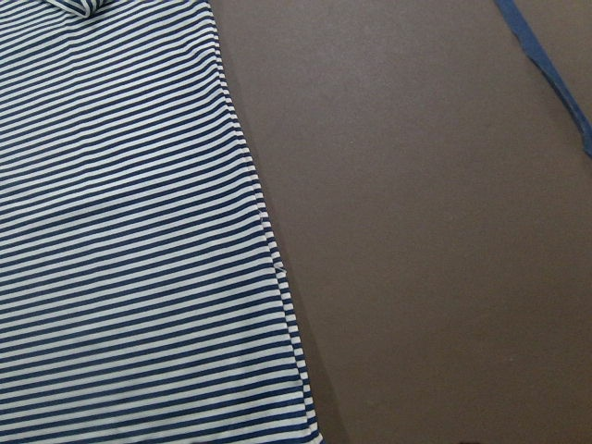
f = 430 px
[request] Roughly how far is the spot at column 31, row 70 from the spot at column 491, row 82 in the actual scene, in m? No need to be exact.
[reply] 0.32 m
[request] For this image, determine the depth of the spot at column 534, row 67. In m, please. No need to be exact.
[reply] 0.25 m
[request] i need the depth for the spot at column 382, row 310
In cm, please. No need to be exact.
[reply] 24 cm
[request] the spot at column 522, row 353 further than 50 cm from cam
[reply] no
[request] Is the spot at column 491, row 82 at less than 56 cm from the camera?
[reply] yes
